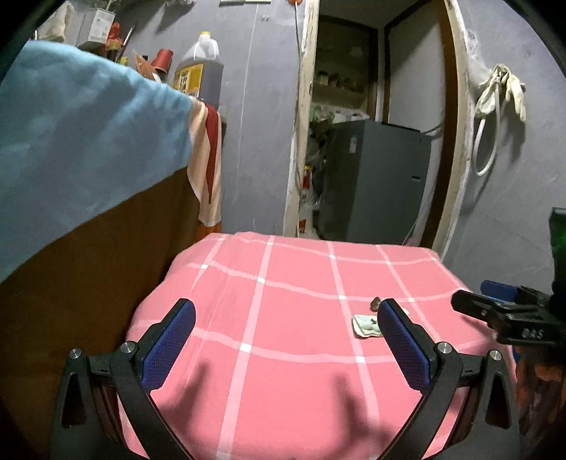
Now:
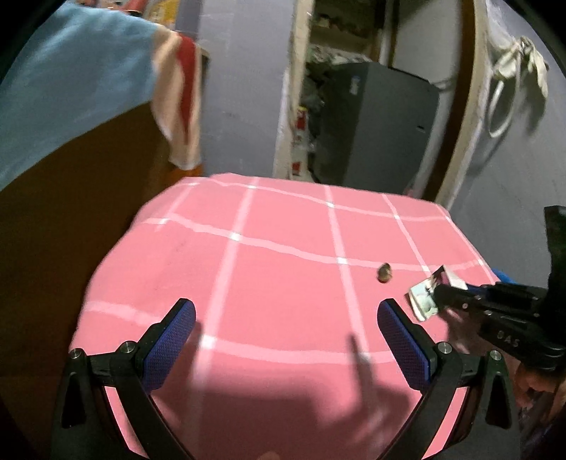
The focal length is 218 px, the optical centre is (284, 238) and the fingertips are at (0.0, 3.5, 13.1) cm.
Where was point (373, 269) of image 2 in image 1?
[367, 303]
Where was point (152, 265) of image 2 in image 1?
[200, 297]
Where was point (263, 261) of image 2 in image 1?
[283, 297]
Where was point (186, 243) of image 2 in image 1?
[224, 284]
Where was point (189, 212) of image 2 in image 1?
[224, 260]
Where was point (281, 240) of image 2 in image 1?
[295, 282]
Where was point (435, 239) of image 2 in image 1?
[421, 277]
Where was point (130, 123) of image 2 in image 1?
[174, 184]
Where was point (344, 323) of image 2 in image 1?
[346, 342]
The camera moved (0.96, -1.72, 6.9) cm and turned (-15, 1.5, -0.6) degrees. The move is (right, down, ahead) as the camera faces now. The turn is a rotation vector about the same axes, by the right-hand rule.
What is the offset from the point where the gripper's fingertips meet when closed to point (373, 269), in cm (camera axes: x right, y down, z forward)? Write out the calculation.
In image 1: (367, 303)
Lens distortion: too large to triangulate
Depth by eye ≈ 20.3 cm
Right of the camera ≈ 8.9 cm
Down from the camera ≈ 3.1 cm
From the fingertips = (right, down, depth) - fingertips = (8.9, 3.1, 20.3) - (0.0, 3.5, 13.1) = (8.9, -0.4, 7.2) cm
Between the fingers? no
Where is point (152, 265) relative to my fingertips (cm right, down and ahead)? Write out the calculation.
In image 1: (200, 297)
Lens distortion: too large to triangulate
Depth by eye ≈ 14.2 cm
Right of the camera ≈ -10.0 cm
Down from the camera ≈ 2.0 cm
From the fingertips = (right, down, depth) - fingertips = (-10.0, 2.0, 14.2) - (0.0, 3.5, 13.1) = (-10.0, -1.5, 1.1) cm
Between the fingers? no
